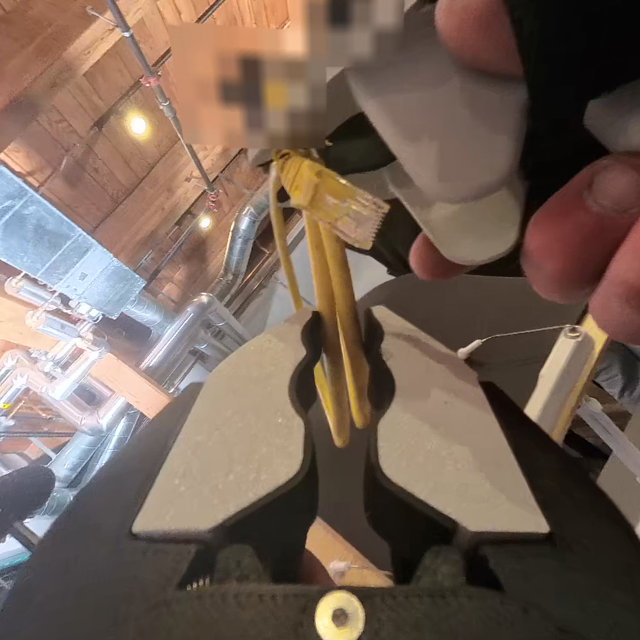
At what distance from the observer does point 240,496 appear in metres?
0.07

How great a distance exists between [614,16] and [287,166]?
0.248 feet

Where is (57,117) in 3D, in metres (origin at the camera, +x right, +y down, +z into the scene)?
(-1.533, -1.180, 2.541)

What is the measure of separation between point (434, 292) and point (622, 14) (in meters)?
0.37

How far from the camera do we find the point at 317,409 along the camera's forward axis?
16.39 inches

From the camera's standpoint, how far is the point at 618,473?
0.41m

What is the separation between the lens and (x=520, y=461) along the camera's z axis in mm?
70

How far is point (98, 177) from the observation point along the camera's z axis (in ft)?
9.75

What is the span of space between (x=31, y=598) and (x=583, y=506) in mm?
84

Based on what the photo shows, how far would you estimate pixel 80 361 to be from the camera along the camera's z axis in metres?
2.56

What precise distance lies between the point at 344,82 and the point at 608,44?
57 millimetres

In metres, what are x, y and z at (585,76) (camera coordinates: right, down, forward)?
(0.055, -0.050, 0.082)

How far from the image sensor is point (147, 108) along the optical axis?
2.99 metres

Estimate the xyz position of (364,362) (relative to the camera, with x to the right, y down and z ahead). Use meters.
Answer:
(0.015, 0.014, 0.125)

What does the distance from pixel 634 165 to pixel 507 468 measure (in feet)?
0.24

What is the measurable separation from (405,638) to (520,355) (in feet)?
1.00

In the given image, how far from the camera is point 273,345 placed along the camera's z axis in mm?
107

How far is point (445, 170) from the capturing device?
91 mm
